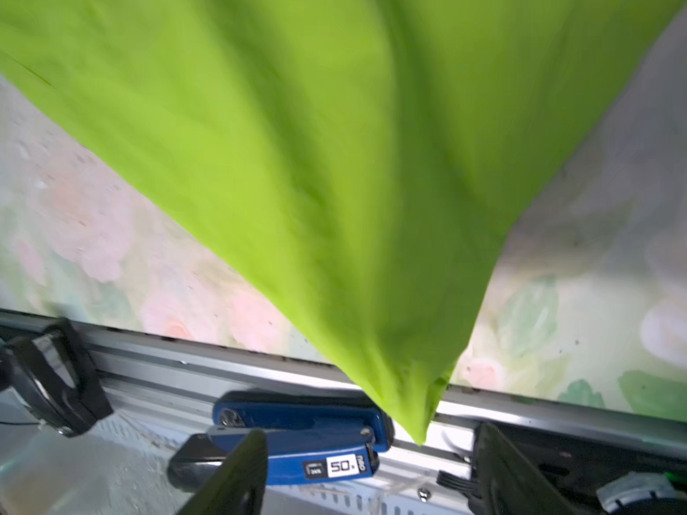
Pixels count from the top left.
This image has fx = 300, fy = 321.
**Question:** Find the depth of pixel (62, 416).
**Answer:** 29.2 cm

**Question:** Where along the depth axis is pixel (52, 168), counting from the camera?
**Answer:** 25.3 cm

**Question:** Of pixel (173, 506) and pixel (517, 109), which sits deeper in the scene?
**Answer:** Pixel (173, 506)

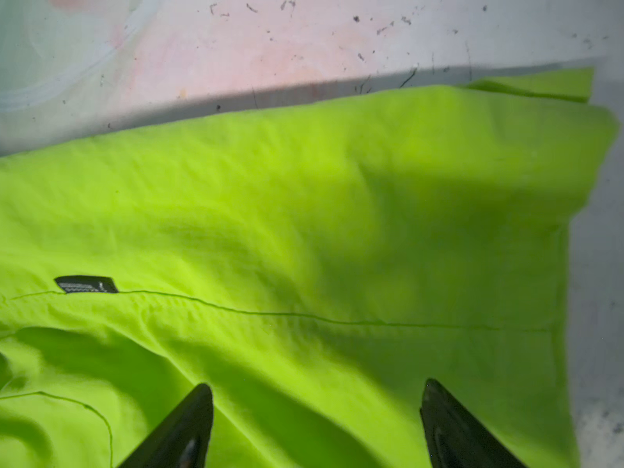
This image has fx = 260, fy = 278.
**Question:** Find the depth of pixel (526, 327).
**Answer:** 11.3 cm

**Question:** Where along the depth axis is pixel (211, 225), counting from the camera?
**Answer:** 14.3 cm

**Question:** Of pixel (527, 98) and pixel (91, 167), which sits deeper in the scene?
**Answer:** Pixel (91, 167)

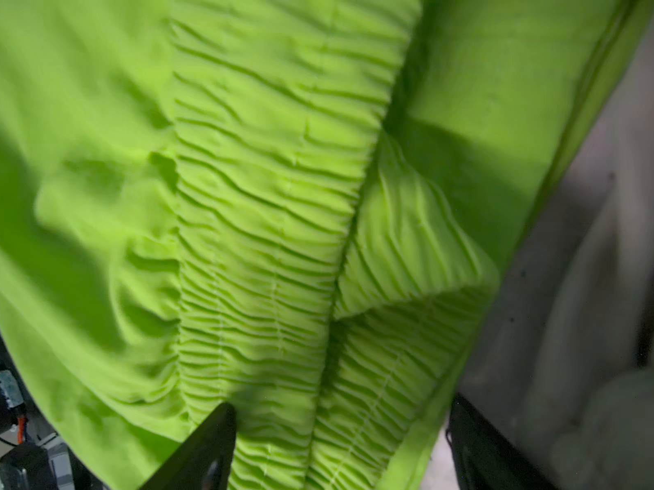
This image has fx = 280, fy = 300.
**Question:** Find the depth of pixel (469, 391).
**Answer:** 8.7 cm

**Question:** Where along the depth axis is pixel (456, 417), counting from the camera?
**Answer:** 8.3 cm

